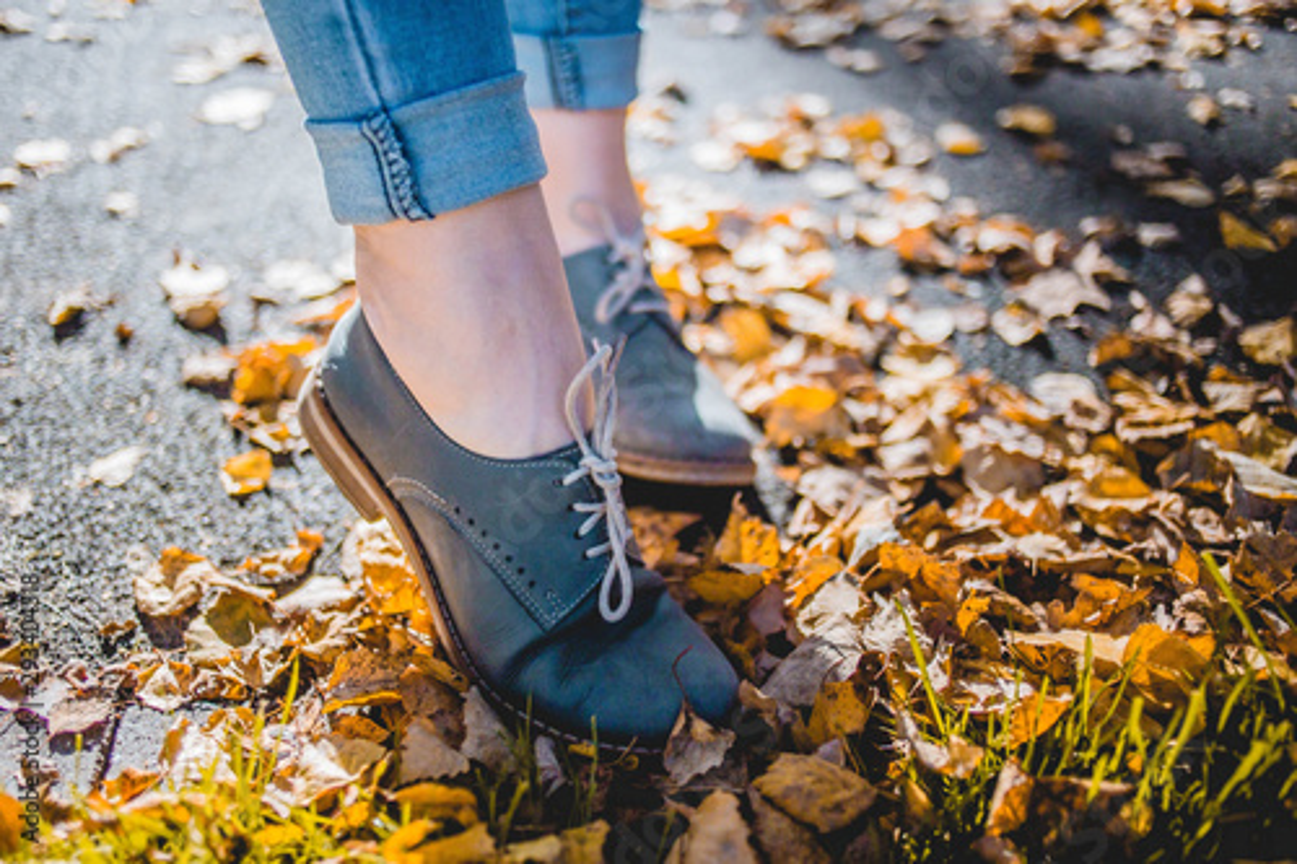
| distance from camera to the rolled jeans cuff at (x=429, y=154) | 40.6 cm. |
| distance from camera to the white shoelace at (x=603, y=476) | 47.7 cm. |
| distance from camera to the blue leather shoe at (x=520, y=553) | 46.5 cm. |
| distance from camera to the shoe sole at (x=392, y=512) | 49.6 cm. |
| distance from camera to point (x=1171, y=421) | 63.1 cm. |
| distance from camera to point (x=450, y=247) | 43.2 cm. |
